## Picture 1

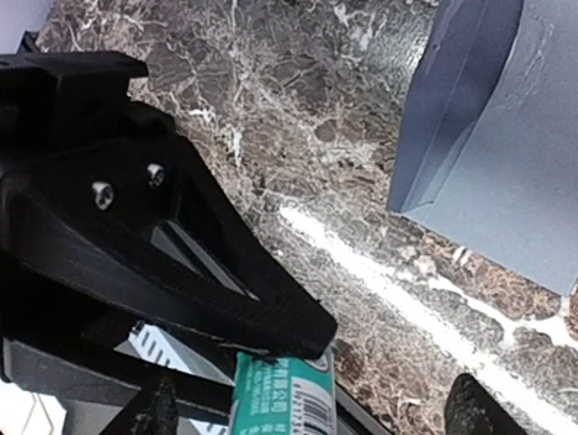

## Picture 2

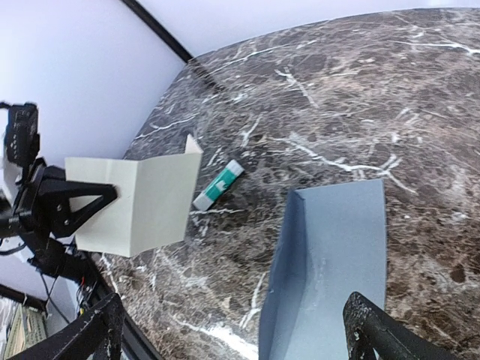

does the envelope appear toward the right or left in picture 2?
Left
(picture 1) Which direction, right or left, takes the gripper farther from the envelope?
Left
